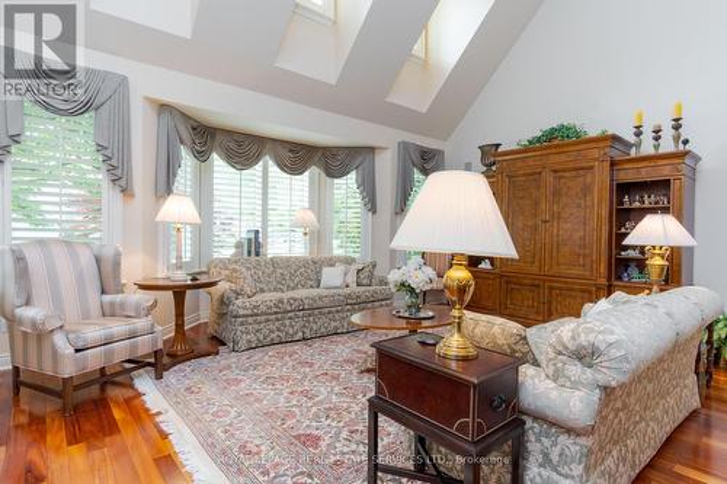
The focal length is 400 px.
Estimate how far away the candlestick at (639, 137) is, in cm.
440.2
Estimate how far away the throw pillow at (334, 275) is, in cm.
499.6
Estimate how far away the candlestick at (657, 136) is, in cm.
421.5
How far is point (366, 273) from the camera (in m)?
5.188
